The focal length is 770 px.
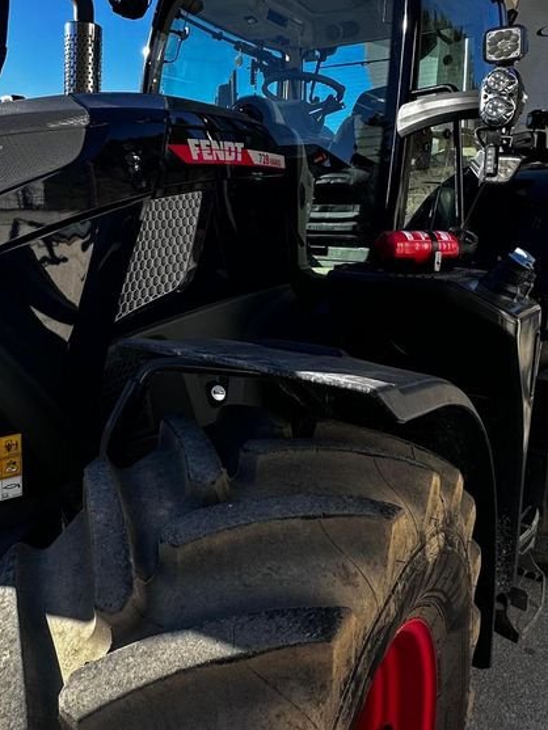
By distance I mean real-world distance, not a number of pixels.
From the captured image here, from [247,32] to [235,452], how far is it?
1.81 meters

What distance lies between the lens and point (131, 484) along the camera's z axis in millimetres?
1287

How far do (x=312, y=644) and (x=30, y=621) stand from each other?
0.40 m

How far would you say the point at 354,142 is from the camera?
244 centimetres

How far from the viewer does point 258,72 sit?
2606 millimetres

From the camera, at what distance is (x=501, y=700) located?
263 cm

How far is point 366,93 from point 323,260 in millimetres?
564

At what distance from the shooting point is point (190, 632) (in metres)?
1.04

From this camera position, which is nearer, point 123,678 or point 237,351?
point 123,678

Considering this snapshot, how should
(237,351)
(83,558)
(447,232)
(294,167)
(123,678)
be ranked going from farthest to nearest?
(447,232)
(294,167)
(237,351)
(83,558)
(123,678)

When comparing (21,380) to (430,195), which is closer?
(21,380)

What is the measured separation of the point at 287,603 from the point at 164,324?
2.74 feet

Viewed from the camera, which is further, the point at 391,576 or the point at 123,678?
the point at 391,576

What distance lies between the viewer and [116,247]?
1.61m

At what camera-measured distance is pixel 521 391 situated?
86.1 inches

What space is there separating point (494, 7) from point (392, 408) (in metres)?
2.57

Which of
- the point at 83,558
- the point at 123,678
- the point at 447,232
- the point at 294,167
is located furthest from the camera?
the point at 447,232

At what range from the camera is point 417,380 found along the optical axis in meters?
1.42

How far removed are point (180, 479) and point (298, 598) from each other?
0.28 m

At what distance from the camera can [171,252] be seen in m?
1.76

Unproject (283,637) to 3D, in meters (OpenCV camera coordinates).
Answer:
(0.01, 0.34, 1.05)

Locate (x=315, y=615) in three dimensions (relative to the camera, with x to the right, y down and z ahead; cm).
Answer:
(5, 33, 108)

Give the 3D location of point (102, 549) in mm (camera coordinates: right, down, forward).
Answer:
(-253, 264, 1143)
